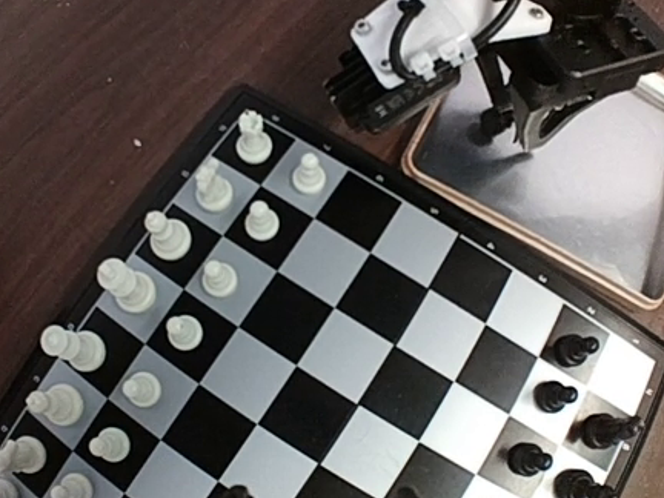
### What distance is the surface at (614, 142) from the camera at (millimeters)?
Approximately 292 millimeters.

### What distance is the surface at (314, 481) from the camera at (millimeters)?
Approximately 210 millimeters.

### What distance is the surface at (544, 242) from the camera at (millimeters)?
Approximately 261 millimeters.

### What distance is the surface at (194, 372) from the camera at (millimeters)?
Approximately 222 millimeters.

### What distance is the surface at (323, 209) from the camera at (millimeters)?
Approximately 250 millimeters.

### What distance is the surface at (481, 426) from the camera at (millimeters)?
Approximately 221 millimeters.

